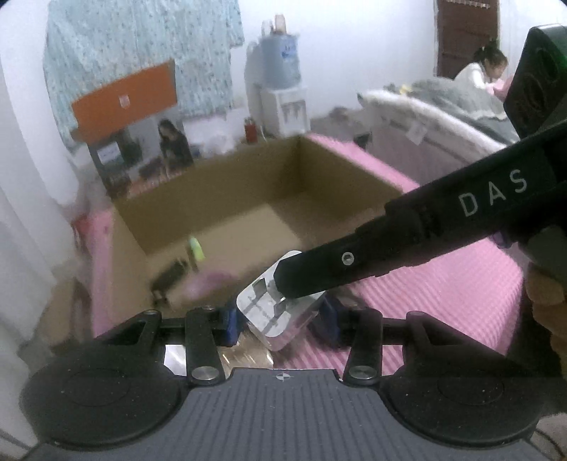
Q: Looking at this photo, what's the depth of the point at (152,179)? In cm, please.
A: 113.7 cm, roughly.
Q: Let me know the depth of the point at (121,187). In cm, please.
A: That's 105.3 cm.
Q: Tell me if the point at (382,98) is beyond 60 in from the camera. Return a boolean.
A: false
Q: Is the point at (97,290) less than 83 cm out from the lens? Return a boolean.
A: true
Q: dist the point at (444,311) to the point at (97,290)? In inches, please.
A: That's roughly 19.7 in.
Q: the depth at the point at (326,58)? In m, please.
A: Roughly 1.829 m from the viewpoint.
